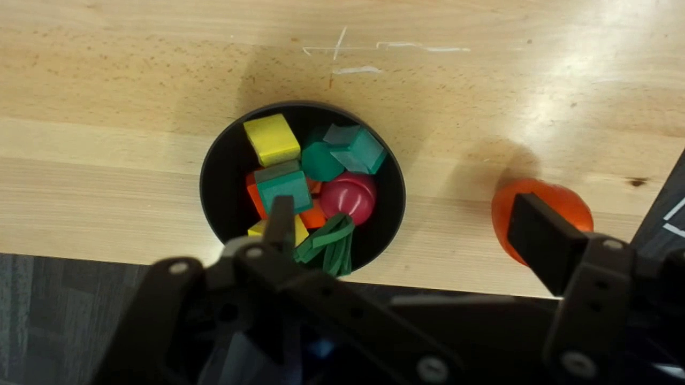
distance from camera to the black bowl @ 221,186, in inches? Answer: 13.6 inches.
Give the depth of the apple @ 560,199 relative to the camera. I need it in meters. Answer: 0.323 meters.
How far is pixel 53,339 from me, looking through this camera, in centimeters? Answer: 190.9 centimeters.
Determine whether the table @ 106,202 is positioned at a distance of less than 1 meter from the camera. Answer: Yes.
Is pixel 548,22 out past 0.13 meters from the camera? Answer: Yes.
